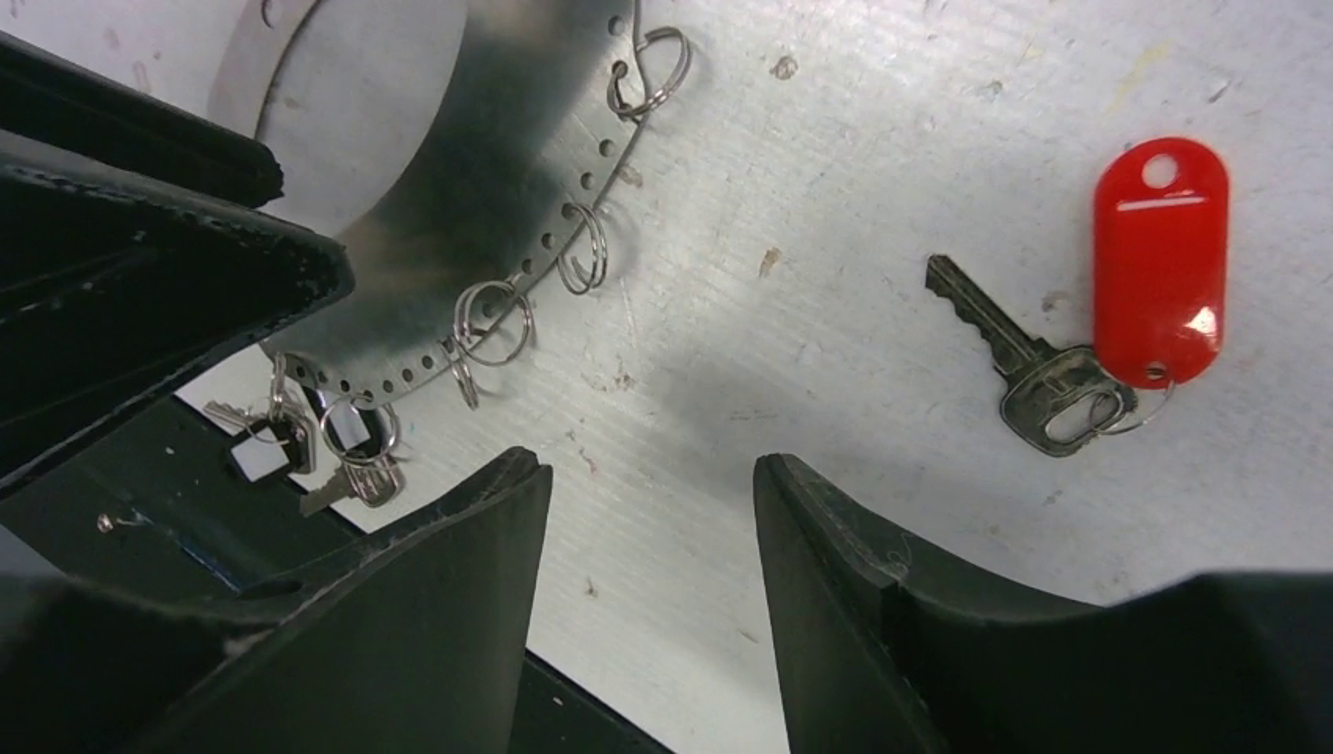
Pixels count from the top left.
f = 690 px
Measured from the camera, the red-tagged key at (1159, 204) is 130 millimeters away.
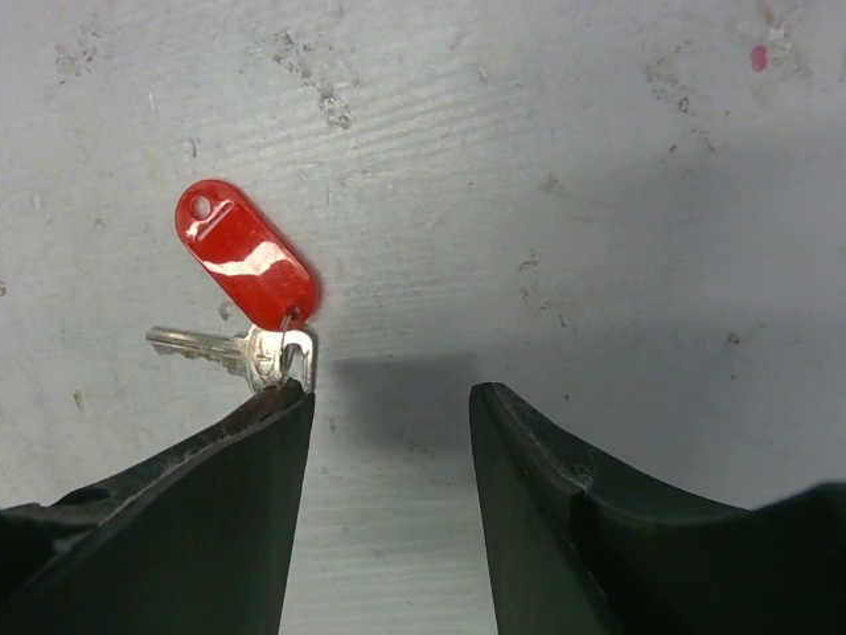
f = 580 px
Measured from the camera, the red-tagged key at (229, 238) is 159 millimeters away.
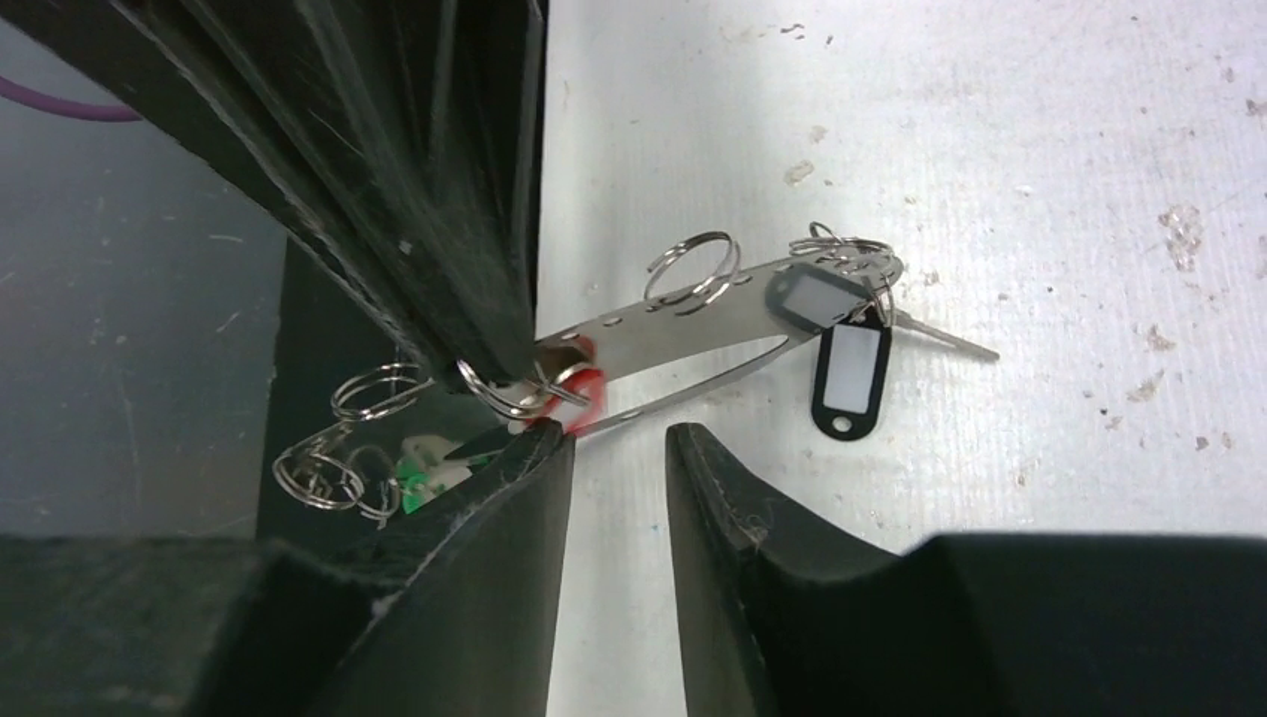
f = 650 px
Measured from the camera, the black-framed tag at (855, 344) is 222 millimeters away.
